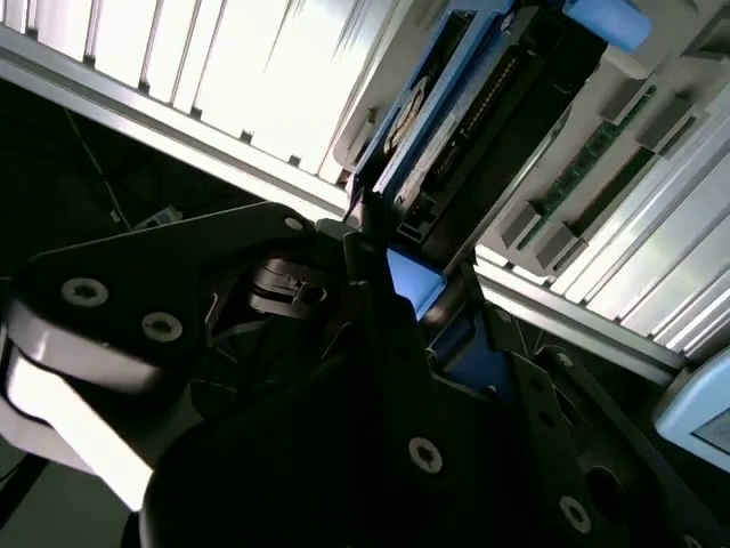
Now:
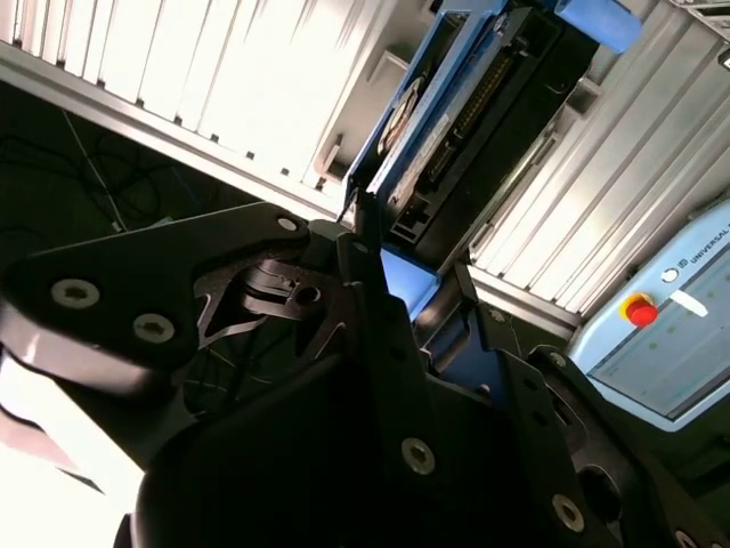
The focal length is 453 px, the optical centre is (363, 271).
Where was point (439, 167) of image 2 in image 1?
moved
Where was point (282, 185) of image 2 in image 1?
[291, 181]
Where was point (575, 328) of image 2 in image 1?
[676, 371]
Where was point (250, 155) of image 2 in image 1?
[246, 137]
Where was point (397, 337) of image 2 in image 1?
on the gripper
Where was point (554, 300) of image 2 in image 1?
[650, 336]
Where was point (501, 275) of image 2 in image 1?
[582, 303]
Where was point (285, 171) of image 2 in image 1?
[295, 160]
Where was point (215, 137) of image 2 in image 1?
[196, 113]
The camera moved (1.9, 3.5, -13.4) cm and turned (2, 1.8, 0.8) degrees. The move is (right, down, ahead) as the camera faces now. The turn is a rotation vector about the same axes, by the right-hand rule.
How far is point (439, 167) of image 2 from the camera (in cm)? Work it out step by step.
Same point in image 1: it moved, so can't triangulate
Estimated depth ≈ 13.3 cm
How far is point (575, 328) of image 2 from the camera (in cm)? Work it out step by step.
Same point in image 1: (676, 371)
Lens distortion: small
Corrected for the turn = (676, 371) rotated by (-2, -1.8, -0.8) degrees = (659, 381)
Shift in x = 659 − 575 = 84 px
Pixels from centre = 659 − 363 = 296 px
Depth = (focal length × move right − pixels from centre × move ahead) ÷ shift = (453 × 1.9 − 296 × (-13.4)) ÷ 84 = (860.7 − (-3966.4)) ÷ 84 = 4827.1 ÷ 84 = 57.5 cm
